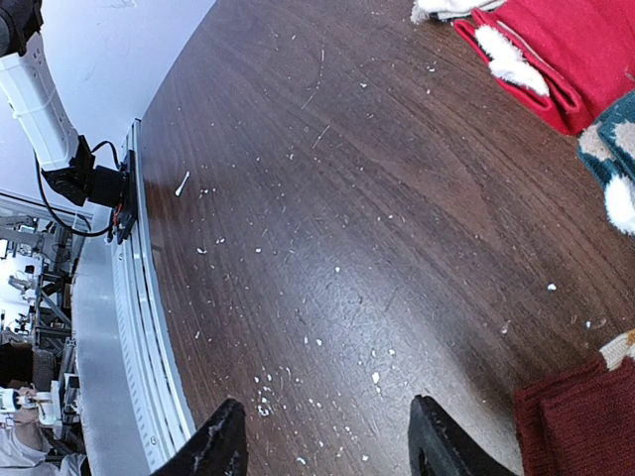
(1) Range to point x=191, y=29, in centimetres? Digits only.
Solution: 51.4
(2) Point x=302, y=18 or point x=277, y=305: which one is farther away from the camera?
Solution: point x=302, y=18
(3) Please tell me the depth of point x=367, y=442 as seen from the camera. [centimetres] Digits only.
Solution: 14.5
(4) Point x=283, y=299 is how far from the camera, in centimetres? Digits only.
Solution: 20.4
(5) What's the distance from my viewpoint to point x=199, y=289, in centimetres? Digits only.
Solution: 27.4
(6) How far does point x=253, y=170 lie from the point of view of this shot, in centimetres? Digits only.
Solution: 25.7
